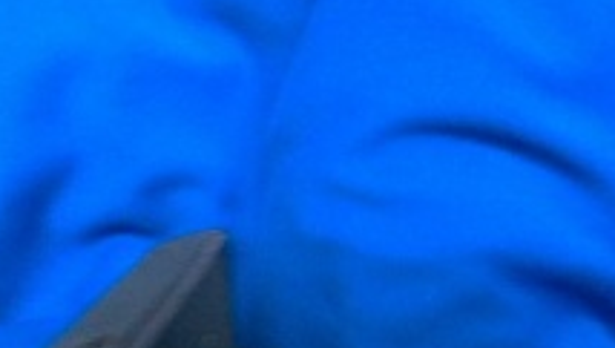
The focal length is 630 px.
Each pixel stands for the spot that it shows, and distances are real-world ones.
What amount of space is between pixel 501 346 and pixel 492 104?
3.6 cm

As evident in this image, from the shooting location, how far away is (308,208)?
0.093 meters

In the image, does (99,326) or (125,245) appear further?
(125,245)

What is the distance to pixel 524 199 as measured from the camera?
8.7 centimetres

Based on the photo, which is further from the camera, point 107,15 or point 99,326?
point 107,15

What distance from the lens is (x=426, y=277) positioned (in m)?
0.084

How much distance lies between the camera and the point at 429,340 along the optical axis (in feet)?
0.272

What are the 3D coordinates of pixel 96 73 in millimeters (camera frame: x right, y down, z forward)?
(-33, -16, 106)

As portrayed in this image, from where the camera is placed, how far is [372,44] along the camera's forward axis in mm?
98

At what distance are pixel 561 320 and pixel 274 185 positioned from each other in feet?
0.154

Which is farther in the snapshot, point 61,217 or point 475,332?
point 61,217

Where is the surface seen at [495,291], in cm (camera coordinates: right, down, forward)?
(2.6, 1.6, 8.3)

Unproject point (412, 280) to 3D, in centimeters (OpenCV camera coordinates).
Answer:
(1.5, 1.5, 8.4)

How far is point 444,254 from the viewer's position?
85 millimetres

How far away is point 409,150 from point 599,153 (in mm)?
28

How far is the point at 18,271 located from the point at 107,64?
0.035 metres

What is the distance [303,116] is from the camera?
9.8 centimetres

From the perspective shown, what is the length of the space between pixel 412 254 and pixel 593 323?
0.028 metres

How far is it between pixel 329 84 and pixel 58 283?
5.1cm

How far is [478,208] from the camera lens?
8.7 centimetres

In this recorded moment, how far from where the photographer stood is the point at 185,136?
4.08 inches
